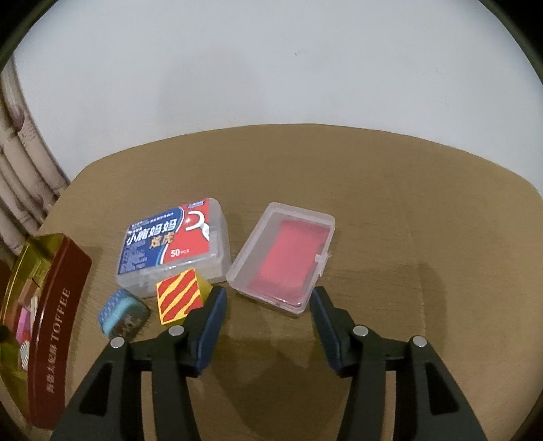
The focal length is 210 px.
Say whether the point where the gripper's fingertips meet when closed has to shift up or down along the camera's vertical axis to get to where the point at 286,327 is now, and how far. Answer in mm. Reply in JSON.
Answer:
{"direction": "down", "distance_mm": 22}

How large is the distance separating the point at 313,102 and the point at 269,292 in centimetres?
27.7

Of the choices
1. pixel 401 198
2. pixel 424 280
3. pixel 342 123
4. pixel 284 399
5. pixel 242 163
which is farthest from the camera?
pixel 342 123

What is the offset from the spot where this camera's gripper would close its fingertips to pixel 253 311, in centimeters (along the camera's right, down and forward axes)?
(-1.1, 1.5, 0.5)

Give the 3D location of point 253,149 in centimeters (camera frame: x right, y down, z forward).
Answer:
(-1.9, -11.5, 26.3)

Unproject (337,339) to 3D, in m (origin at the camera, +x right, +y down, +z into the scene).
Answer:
(0.028, 0.042, 0.074)

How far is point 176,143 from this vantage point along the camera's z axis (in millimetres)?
333

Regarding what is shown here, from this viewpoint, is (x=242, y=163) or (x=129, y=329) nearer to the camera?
(x=129, y=329)

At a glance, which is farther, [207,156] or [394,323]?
[207,156]

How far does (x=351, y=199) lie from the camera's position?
183 mm

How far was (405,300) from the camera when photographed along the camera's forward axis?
11.9 cm

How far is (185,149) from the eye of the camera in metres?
0.306

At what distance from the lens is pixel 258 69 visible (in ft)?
0.774

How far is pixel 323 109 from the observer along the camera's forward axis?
10.49 inches

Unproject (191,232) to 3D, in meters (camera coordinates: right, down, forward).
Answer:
(-0.054, -0.002, 0.142)

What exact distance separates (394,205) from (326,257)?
0.315ft

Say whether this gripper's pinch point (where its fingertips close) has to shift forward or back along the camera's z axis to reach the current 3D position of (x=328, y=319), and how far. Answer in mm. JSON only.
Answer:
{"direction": "back", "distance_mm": 42}

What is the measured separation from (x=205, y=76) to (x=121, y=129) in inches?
10.40

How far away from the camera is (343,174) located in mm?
207

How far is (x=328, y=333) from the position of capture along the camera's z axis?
3.21 inches

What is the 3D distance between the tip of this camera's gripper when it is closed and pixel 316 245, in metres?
0.049

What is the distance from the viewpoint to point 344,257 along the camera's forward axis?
14.9 cm

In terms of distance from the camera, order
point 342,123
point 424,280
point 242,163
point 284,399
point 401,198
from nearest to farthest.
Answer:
point 284,399
point 424,280
point 401,198
point 242,163
point 342,123

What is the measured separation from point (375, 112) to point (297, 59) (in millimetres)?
138

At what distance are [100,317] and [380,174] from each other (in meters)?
0.300

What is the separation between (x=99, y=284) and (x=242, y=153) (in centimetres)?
23.6

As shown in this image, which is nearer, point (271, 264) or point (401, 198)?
point (271, 264)
